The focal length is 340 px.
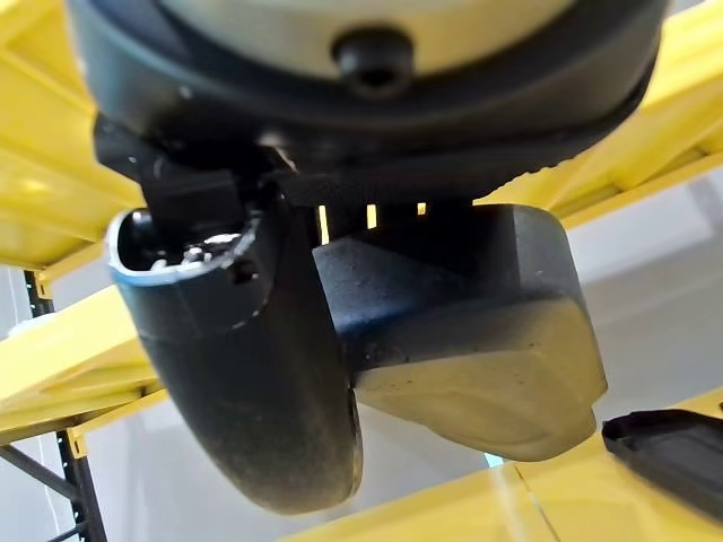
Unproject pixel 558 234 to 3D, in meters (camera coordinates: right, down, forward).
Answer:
(0.055, -0.013, 0.094)

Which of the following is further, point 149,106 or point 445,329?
point 445,329

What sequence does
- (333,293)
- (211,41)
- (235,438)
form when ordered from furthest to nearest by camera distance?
(333,293), (235,438), (211,41)

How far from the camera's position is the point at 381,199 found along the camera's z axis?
0.070 meters

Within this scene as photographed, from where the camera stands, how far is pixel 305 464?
0.233 ft

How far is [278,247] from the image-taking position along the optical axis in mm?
56

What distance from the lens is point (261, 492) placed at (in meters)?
0.075

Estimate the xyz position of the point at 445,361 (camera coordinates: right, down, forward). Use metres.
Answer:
(0.020, 0.019, 0.080)

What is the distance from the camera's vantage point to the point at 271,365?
58 millimetres

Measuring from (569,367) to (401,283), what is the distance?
0.154 ft

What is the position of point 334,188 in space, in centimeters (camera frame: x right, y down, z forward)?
(-0.5, -1.8, 6.5)

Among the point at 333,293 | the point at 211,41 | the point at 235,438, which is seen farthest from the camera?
the point at 333,293

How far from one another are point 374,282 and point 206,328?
0.144ft

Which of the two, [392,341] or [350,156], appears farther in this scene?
[392,341]

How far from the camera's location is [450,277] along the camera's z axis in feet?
0.273

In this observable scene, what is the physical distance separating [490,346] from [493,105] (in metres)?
0.051

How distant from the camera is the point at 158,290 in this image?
0.051 meters

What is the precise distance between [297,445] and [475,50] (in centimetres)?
7.2

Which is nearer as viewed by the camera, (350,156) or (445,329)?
(350,156)

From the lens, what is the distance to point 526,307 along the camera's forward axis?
0.254 feet

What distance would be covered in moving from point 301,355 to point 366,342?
23 millimetres

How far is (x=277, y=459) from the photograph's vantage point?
0.226 ft
